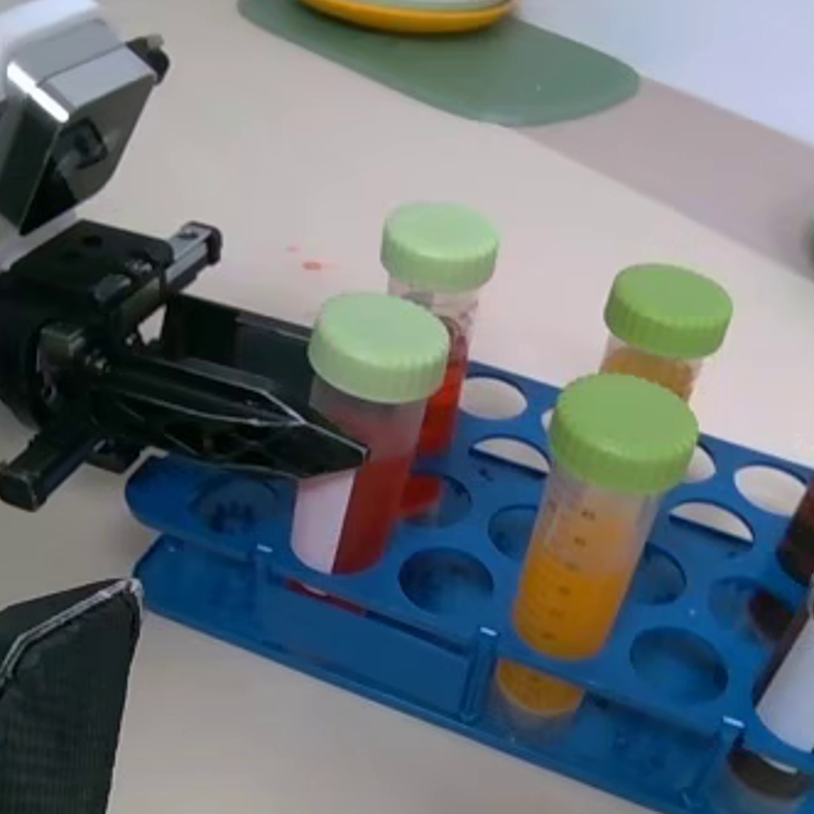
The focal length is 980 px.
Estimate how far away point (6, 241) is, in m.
0.249
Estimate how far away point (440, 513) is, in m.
0.308
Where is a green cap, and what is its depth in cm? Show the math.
Pixel: (670, 312)
Edges: (610, 292), (724, 330)
Span in pixels = sqrt((724 - 610)**2 + (330 - 292)**2) = 120 px
Actual span ~ 3.3 cm
Distance from the camera = focal length * actual span / span in pixels = 980 * 3.3 / 120 = 26.9 cm
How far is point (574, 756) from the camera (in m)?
0.285
